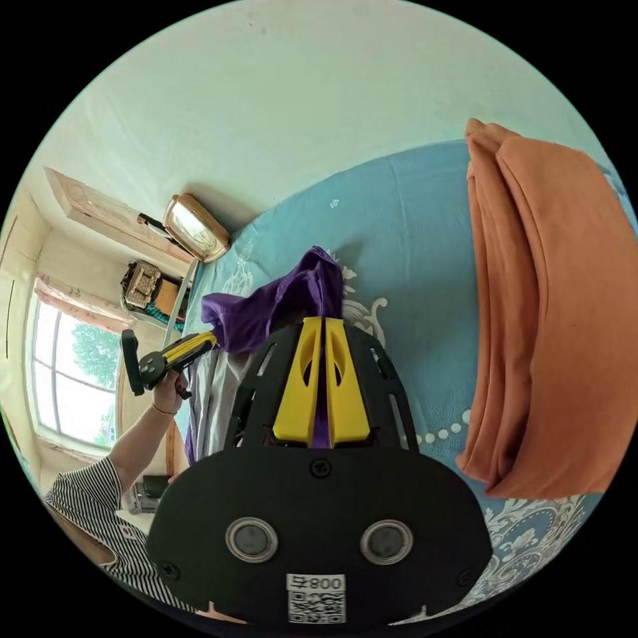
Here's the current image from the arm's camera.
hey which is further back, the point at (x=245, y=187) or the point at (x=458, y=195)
point at (x=245, y=187)
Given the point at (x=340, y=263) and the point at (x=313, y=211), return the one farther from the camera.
point at (x=313, y=211)
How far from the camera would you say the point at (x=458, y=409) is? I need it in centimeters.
16.1
